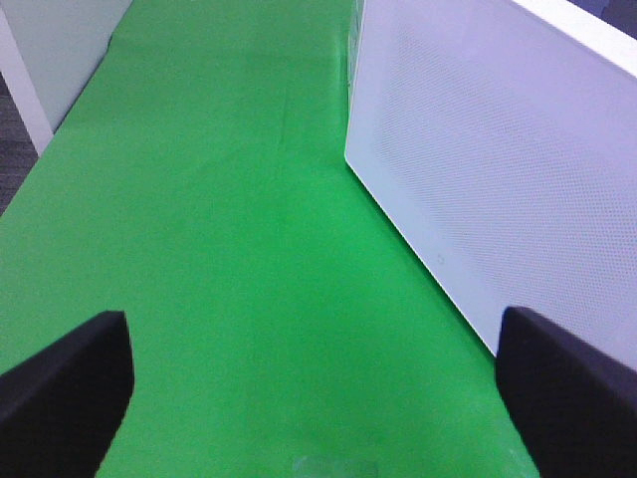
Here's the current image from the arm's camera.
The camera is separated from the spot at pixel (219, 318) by 40 cm.
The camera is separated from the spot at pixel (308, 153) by 54 cm.
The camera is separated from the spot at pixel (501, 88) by 30 cm.
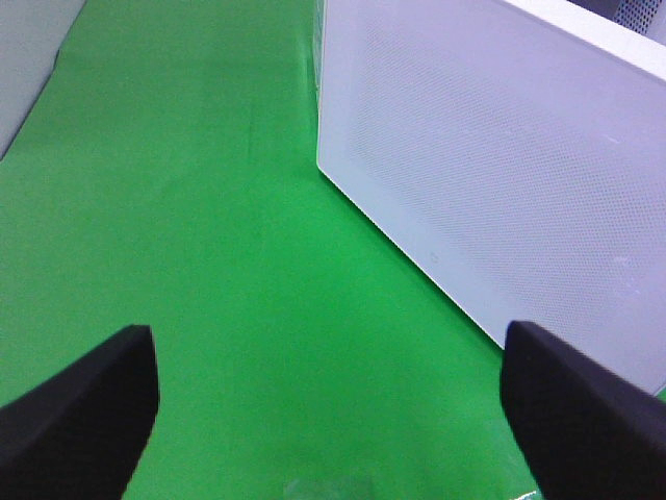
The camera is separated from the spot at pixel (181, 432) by 35 cm.
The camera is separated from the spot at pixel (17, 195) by 50 cm.
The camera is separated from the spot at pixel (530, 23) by 27 cm.
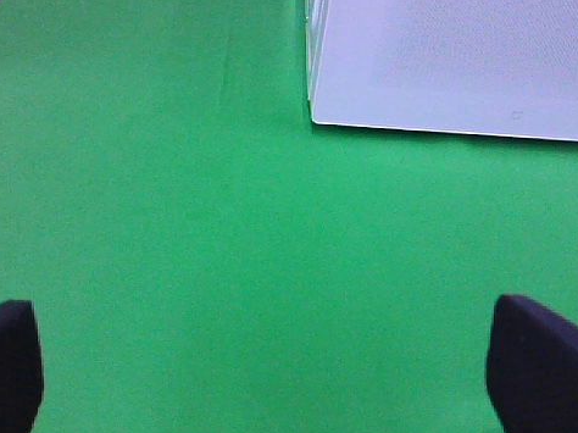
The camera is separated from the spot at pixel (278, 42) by 60 cm.
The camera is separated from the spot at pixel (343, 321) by 40 cm.
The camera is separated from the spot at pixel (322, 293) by 41 cm.
